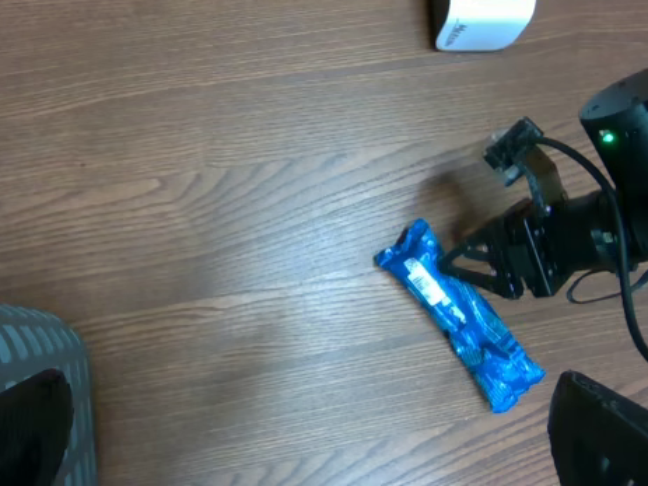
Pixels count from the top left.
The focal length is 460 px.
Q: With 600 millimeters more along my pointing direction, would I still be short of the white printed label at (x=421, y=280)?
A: No.
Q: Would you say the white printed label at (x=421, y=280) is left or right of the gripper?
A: Right, no doubt.
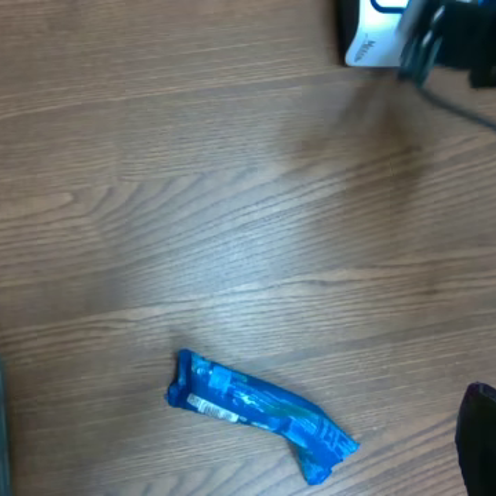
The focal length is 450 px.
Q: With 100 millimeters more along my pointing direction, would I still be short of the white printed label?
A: Yes.
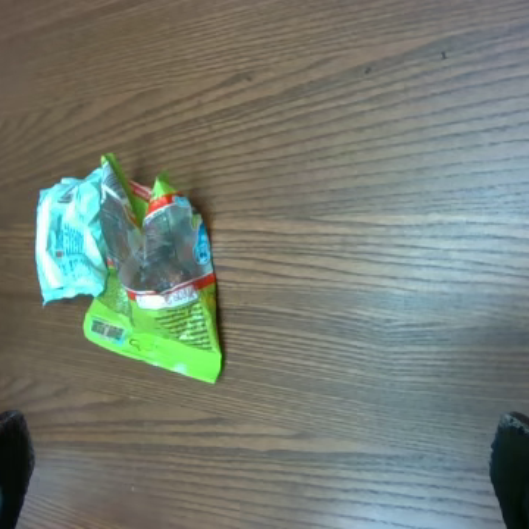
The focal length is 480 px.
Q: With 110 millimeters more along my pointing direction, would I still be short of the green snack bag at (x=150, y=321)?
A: Yes.
